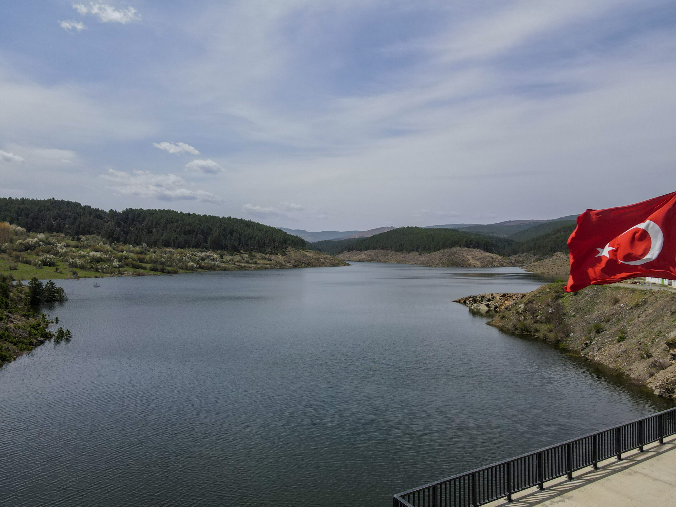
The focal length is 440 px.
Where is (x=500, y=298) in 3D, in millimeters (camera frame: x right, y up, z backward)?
(24572, -6847, -66188)

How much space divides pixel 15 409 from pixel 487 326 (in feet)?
146

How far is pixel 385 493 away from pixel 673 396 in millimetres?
19102

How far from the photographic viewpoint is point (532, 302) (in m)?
50.8

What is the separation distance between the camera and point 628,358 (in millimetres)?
30078

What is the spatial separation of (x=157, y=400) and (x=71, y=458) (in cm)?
687

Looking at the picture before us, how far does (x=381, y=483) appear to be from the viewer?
52.0ft

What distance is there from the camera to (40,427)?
20.3m

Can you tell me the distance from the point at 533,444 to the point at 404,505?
10951 mm

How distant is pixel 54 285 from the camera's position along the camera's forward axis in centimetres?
7194

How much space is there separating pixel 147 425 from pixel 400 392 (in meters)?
13.6

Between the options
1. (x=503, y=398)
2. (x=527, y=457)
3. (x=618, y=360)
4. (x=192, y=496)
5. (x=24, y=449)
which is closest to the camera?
(x=527, y=457)

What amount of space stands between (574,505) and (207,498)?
11232 millimetres

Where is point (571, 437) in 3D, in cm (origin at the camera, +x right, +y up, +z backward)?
(1033, -816, -1941)

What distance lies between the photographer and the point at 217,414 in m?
22.2

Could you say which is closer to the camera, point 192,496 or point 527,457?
point 527,457

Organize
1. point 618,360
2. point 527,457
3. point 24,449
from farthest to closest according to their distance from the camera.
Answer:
point 618,360, point 24,449, point 527,457

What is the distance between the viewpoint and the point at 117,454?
1775 centimetres

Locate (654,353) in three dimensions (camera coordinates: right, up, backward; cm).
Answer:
(2024, -641, -2802)

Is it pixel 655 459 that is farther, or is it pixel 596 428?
pixel 596 428

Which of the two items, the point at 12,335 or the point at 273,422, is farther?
the point at 12,335

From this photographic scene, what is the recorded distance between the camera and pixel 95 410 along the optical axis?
74.3 ft

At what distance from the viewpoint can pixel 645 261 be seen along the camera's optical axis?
41.3ft
